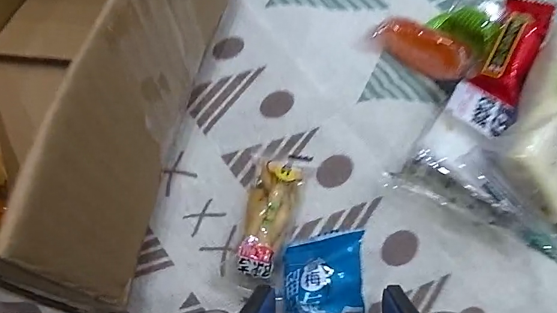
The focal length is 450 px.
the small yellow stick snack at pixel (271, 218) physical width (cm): 2
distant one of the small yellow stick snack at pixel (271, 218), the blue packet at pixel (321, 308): small yellow stick snack
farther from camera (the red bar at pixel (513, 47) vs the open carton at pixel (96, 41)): red bar
